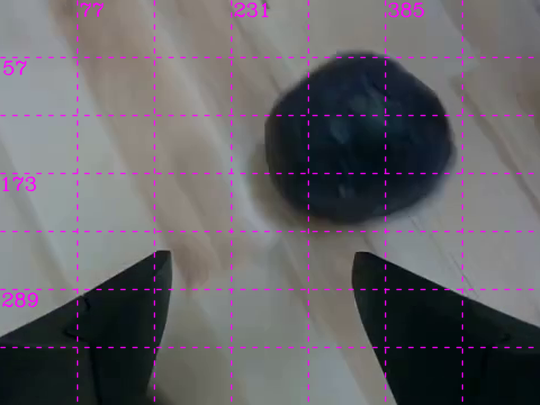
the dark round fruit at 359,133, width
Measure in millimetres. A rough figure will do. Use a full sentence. The estimated width of the dark round fruit at 359,133 is 58 millimetres.
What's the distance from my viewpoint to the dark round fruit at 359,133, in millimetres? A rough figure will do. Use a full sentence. The range from the camera to the dark round fruit at 359,133 is 109 millimetres.
